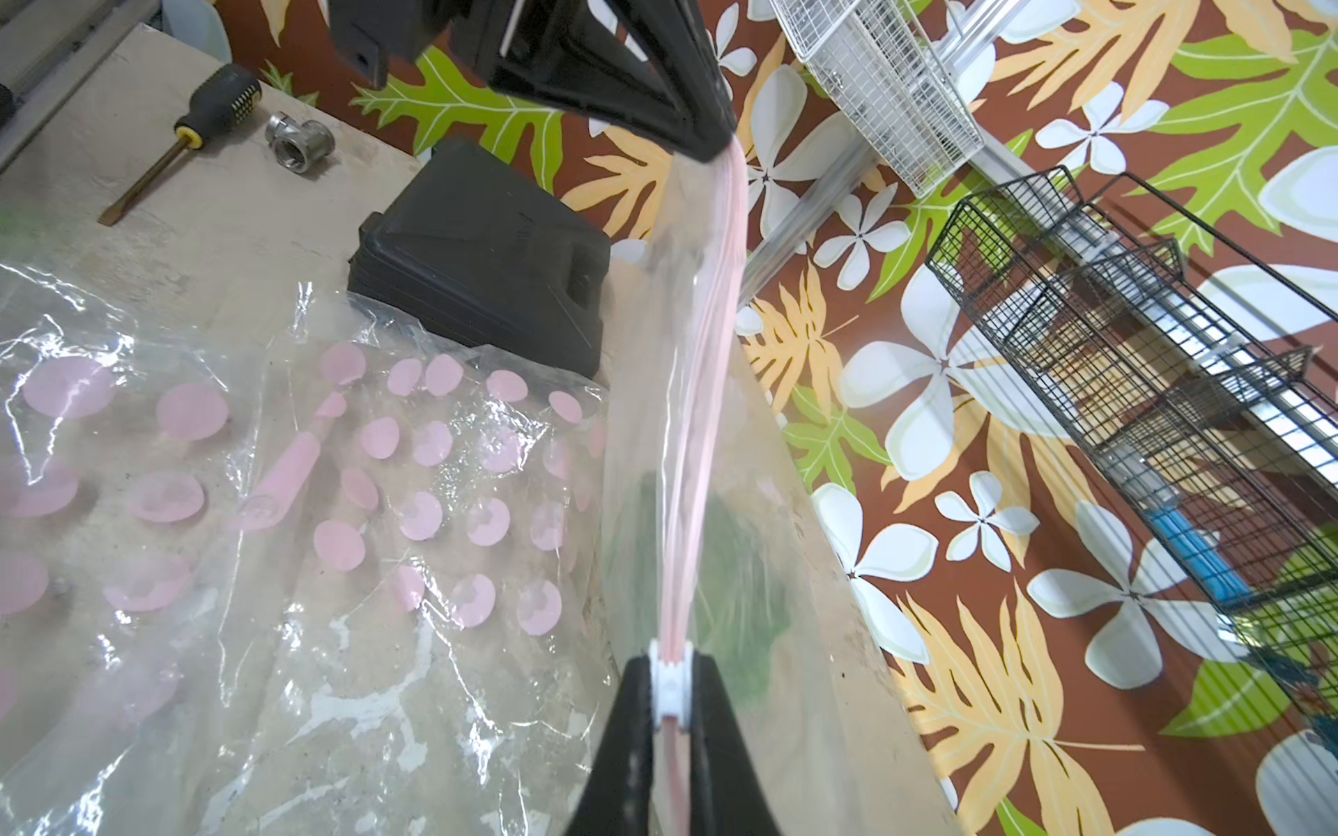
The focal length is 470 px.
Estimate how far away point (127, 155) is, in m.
0.309
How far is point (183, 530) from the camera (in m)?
0.224
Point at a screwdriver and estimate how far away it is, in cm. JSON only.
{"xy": [182, 134], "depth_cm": 33.3}
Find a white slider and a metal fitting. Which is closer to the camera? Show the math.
White slider: at (670, 677), depth ≈ 9.1 cm
Metal fitting: at (297, 141), depth ≈ 38.0 cm
Compare the depths: 9.1 < 38.0
Closer: white slider
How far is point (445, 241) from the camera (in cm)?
36.1
